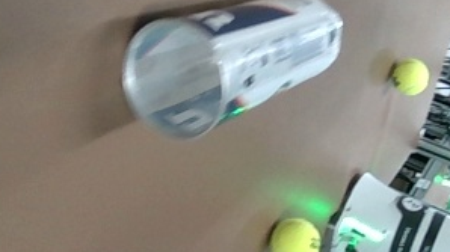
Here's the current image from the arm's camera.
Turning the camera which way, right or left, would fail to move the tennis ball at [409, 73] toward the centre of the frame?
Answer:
left
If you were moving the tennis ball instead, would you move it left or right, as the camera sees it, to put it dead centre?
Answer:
left
